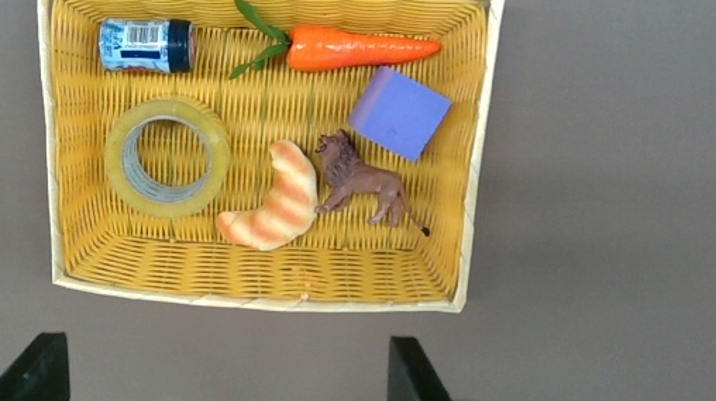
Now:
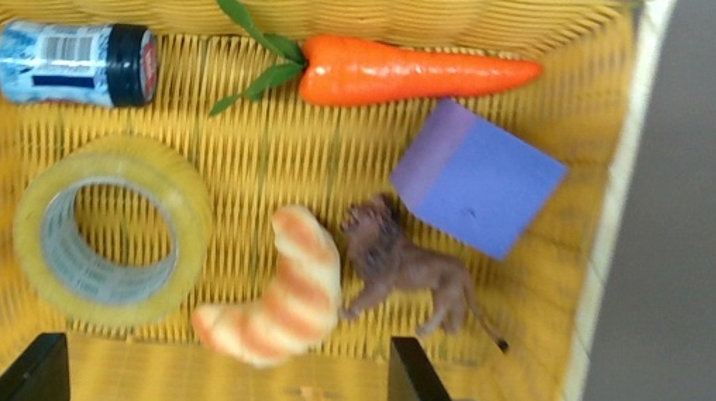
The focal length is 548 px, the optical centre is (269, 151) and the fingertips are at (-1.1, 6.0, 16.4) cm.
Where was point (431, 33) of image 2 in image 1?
[369, 23]
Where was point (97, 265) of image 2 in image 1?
[153, 183]
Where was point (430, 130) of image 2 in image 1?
[371, 85]
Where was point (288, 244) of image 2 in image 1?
[281, 162]
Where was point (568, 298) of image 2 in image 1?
[460, 192]
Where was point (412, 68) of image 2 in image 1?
[356, 44]
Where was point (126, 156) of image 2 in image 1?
[177, 103]
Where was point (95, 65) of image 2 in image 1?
[160, 44]
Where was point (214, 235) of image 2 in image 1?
[231, 163]
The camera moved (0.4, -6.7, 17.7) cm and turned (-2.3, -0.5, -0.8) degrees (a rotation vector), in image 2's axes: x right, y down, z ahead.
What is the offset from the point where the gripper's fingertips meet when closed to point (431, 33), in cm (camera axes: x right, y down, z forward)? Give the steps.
Same point in image 1: (369, 23)
Lens distortion: small
Without the rotation = (369, 23) rotated by (2.3, 0.5, 0.8) degrees = (377, 1)
Disparity in x = 377 - 431 = -54 px
Pixels from centre = 377 - 269 = 108 px
Depth = (focal length · move right - pixels from centre · move ahead) / disparity = (548 · 0.4 - 108 · 17.7) / (-54) = (219.2 - 1911.6) / (-54) = -1692.4 / (-54) = 31.3 cm
Right of the camera = (x - centre x) · depth / focal length = (431 - 269) · 31.3 / 548 = 9.3 cm
Down from the camera = (y - centre y) · depth / focal length = (33 - 151) · 31.3 / 548 = -6.7 cm
From the fingertips = (right, down, depth) - fingertips = (9.3, -6.7, 31.3) - (-1.1, 6.0, 16.4) = (10.4, -12.7, 14.9) cm
Between the fingers? no
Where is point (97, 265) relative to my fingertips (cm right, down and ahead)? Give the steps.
Same point in image 1: (153, 183)
Lens distortion: small
Without the rotation = (153, 183) rotated by (2.3, 0.5, 0.8) degrees = (158, 159)
Disparity in y = 159 - 265 = -106 px
Pixels from centre = 159 - 151 = 8 px
Depth = (focal length · move down - pixels from centre · move ahead) / disparity = (548 · (-6.7) - 8 · 17.7) / (-106) = (-3671.6 - 141.6) / (-106) = -3813.2 / (-106) = 36.0 cm
Right of the camera = (x - centre x) · depth / focal length = (97 - 269) · 36.0 / 548 = -11.3 cm
Down from the camera = (y - centre y) · depth / focal length = (265 - 151) · 36.0 / 548 = 7.5 cm
From the fingertips = (right, down, depth) - fingertips = (-11.3, 7.5, 36.0) - (-1.1, 6.0, 16.4) = (-10.2, 1.5, 19.6) cm
Between the fingers? no
